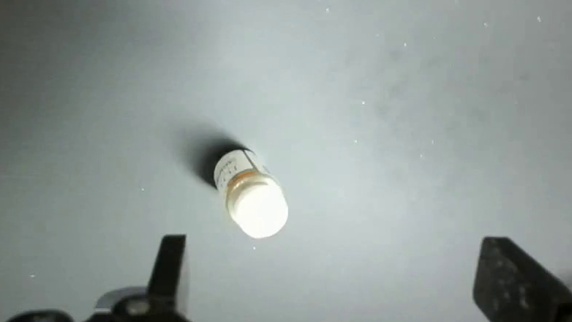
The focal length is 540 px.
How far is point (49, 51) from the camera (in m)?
0.46
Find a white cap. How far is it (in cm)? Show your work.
Pixel: (257, 201)
Opposite edges: (241, 186), (279, 229)
Size in the image = sqrt((279 - 241)**2 + (229 - 186)**2) = 57 px
Actual size ~ 4.7 cm
Depth = focal length * actual size / size in the image = 540 * 4.7 / 57 = 44.5 cm
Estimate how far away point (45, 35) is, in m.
0.46
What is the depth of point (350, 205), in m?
0.56
